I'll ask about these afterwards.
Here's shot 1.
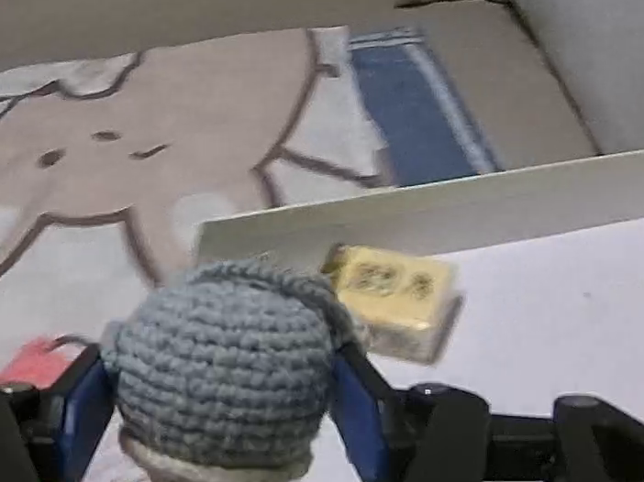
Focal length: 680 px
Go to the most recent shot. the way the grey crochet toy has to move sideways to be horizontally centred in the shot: right.
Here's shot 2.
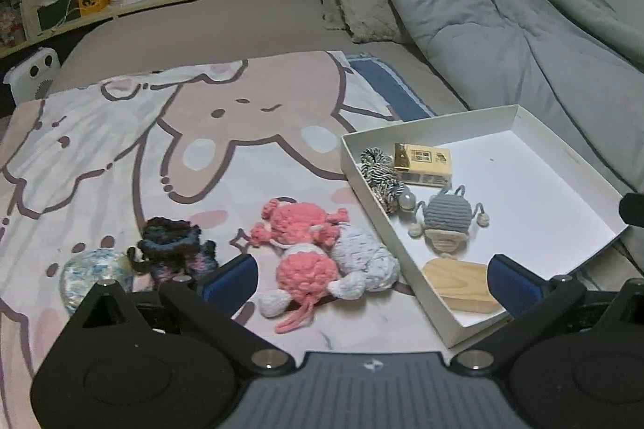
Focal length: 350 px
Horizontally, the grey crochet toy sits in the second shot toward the right.
